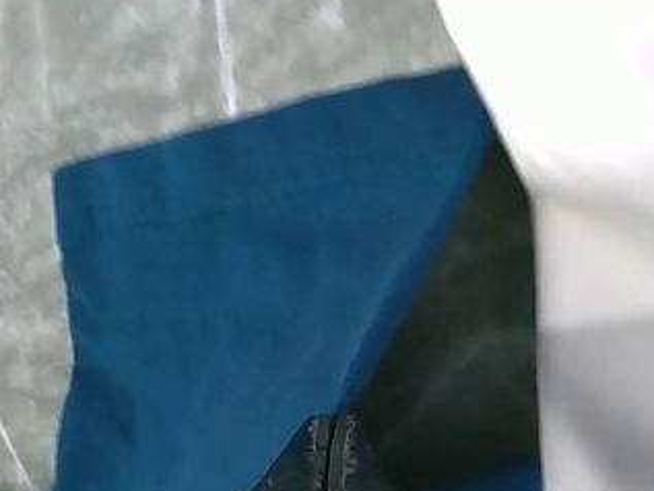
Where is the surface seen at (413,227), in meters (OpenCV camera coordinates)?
(0.022, -0.004, 0.206)

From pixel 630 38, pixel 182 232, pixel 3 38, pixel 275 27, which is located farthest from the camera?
pixel 3 38

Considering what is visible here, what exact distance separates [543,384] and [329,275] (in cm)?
8.1

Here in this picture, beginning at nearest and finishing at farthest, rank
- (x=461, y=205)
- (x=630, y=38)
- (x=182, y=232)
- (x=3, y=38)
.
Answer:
(x=630, y=38), (x=461, y=205), (x=182, y=232), (x=3, y=38)

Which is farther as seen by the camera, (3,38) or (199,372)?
(3,38)

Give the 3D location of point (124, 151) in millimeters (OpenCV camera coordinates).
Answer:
(-63, -29, 261)

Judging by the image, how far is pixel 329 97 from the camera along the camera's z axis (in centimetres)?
21.6

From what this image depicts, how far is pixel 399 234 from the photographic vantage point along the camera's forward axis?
20.9 centimetres

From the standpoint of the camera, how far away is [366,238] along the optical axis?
0.215 meters

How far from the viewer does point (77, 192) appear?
276 millimetres

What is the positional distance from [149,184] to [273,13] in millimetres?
69

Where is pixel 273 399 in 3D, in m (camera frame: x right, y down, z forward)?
(-0.016, 0.046, 0.240)

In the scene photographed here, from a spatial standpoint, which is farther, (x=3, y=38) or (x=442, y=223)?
(x=3, y=38)

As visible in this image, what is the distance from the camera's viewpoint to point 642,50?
5.52 inches

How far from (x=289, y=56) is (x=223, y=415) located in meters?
0.112

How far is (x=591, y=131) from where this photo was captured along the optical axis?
0.146 meters

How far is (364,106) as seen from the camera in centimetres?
21.1

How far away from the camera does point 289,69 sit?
0.221m

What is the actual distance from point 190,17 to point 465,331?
0.116 m

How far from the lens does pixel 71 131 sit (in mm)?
272

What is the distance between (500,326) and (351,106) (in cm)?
6.8

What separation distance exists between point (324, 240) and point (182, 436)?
93 mm

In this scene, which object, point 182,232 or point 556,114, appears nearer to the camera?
point 556,114
